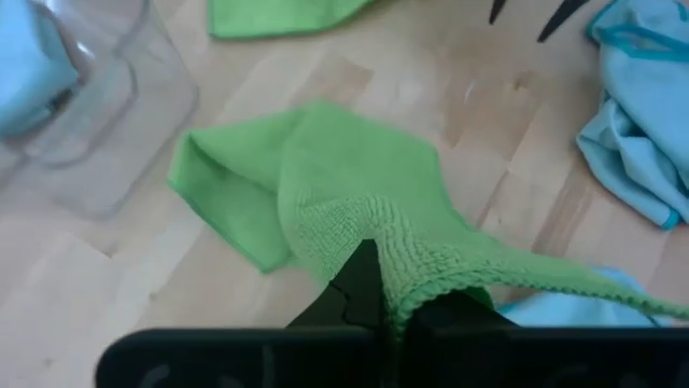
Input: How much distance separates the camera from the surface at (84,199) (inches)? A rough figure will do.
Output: 11 in
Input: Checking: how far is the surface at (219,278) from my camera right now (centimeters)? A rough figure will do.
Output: 27 cm
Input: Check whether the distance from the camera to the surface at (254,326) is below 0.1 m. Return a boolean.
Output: False
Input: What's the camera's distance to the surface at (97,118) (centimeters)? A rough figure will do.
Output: 29 cm
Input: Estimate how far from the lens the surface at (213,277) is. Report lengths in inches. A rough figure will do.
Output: 11 in
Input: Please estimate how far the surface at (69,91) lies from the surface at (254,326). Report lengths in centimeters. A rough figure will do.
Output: 25 cm
